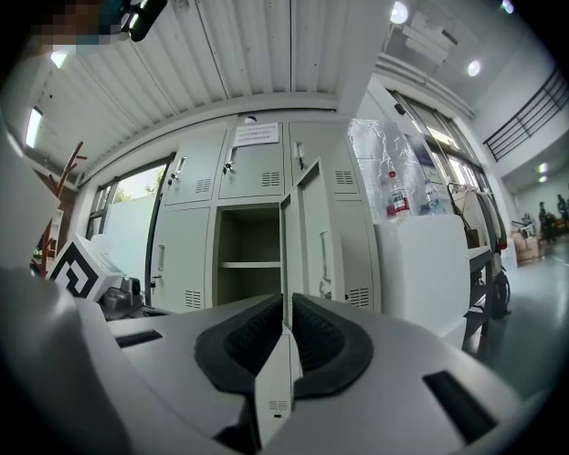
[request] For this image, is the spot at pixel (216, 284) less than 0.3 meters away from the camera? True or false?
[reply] False
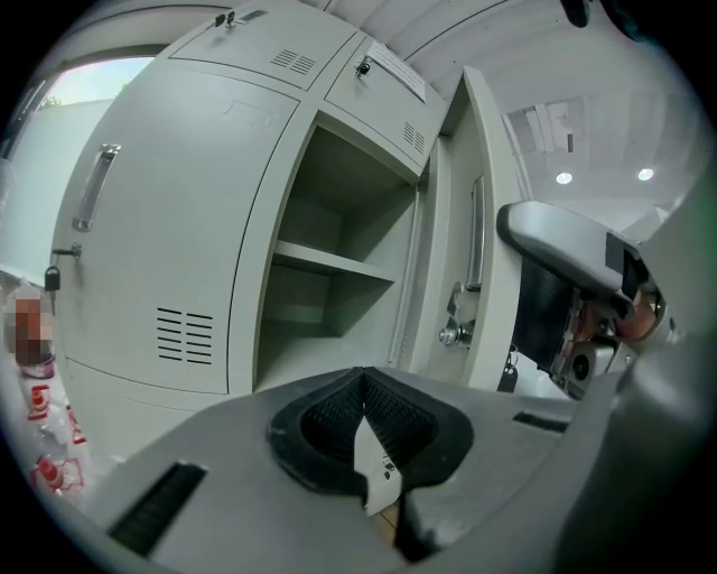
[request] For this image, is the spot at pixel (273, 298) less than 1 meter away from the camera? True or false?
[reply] True
